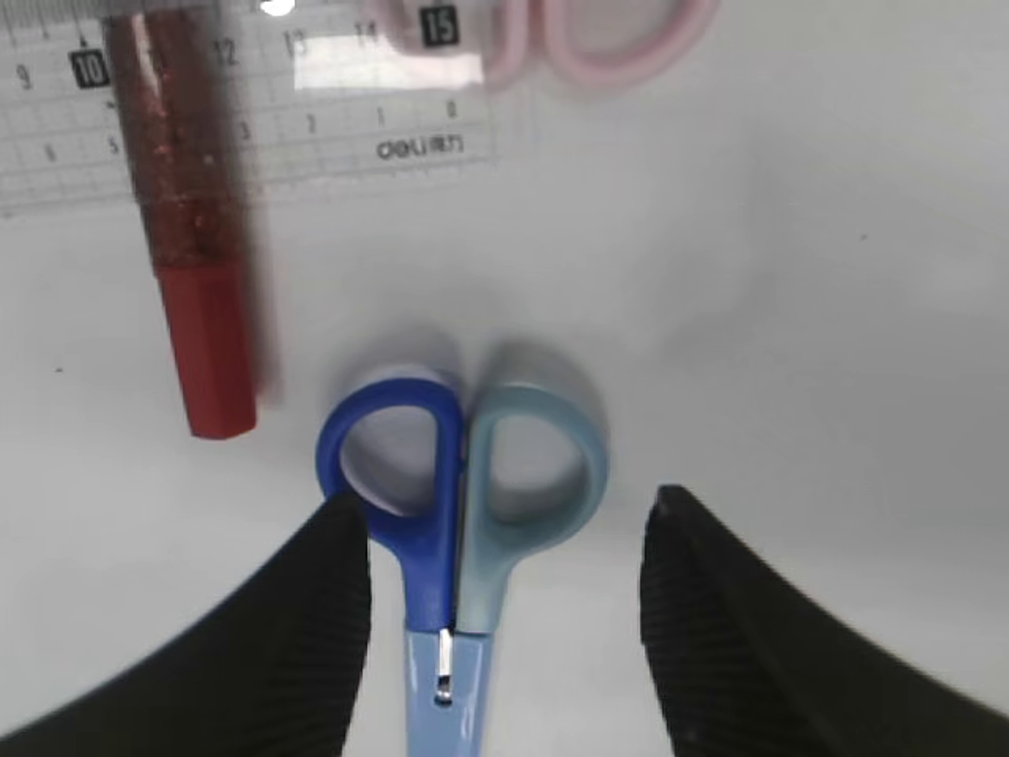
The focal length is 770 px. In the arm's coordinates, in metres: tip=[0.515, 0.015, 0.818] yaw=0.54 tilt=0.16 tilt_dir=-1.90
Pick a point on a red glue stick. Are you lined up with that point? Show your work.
Red glue stick: at (191, 268)
Where the gripper would land: (513, 425)
Gap right in the image ~ -0.051 m
Gap up in the image ~ 0.031 m
Image right, in the arm's axes = (cos(yaw), sin(yaw)) = (cos(0.54), sin(0.54)) = (0.858, 0.514)
Image up, in the arm's axes = (-sin(yaw), cos(yaw)) = (-0.514, 0.858)
Move = gap right * image right + gap up * image up = -0.051 * (0.858, 0.514) + 0.031 * (-0.514, 0.858) = (-0.060, 0.000) m
Goal = tip + move = (0.515, 0.015) + (-0.060, 0.000) = (0.455, 0.015) m
Distance to move = sqrt((-0.060)**2 + 0.000**2) = 0.060 m
Lined up (within 0.02 m)? 0.060 >= 0.02, so no
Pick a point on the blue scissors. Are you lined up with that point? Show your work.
Blue scissors: at (459, 505)
Where the gripper would land: (513, 425)
Gap right in the image ~ -0.010 m
Gap up in the image ~ -0.019 m
Image right, in the arm's axes = (cos(yaw), sin(yaw)) = (cos(0.54), sin(0.54)) = (0.858, 0.514)
Image up, in the arm's axes = (-sin(yaw), cos(yaw)) = (-0.514, 0.858)
Move = gap right * image right + gap up * image up = -0.010 * (0.858, 0.514) + (-0.019) * (-0.514, 0.858) = (0.001, -0.021) m
Goal = tip + move = (0.515, 0.015) + (0.001, -0.021) = (0.516, -0.006) m
Distance to move = sqrt(0.001**2 + (-0.021)**2) = 0.021 m
Lined up (within 0.02 m)? 0.021 >= 0.02, so no
